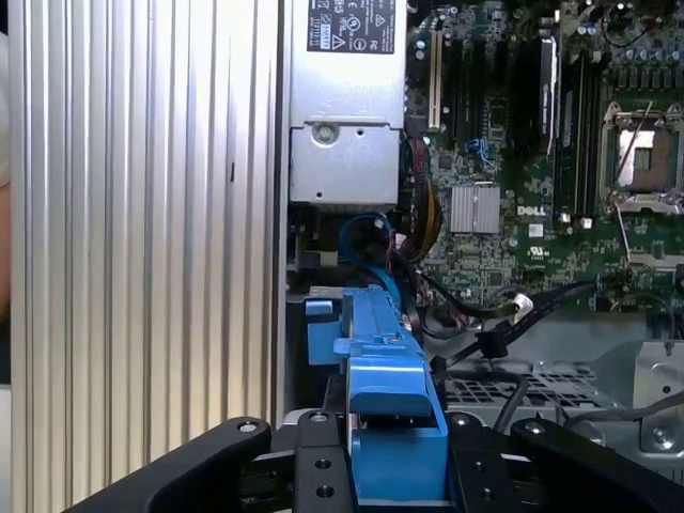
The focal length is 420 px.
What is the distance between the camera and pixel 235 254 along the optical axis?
1.358 ft

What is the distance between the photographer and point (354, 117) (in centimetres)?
24.0

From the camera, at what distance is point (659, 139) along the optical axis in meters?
0.38

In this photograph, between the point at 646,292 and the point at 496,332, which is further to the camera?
the point at 646,292

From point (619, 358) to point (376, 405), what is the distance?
1.030ft

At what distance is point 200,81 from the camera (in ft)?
1.33

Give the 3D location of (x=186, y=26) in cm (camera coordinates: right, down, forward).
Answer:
(-15.0, -22.6, 40.2)

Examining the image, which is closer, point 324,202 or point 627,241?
point 324,202

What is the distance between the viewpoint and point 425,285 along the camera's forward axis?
39.0cm

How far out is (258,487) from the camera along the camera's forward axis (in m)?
0.10

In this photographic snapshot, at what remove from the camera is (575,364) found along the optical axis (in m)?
0.41

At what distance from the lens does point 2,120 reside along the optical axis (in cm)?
43.3

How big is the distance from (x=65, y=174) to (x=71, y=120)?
54 millimetres

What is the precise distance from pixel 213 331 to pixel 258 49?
0.28 meters

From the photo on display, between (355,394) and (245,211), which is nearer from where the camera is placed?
(355,394)

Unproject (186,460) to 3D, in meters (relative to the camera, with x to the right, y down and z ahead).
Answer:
(-0.034, 0.044, 0.092)

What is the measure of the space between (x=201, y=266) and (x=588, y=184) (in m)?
0.37

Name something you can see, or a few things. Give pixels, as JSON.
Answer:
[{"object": "blue wire", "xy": [343, 242]}]
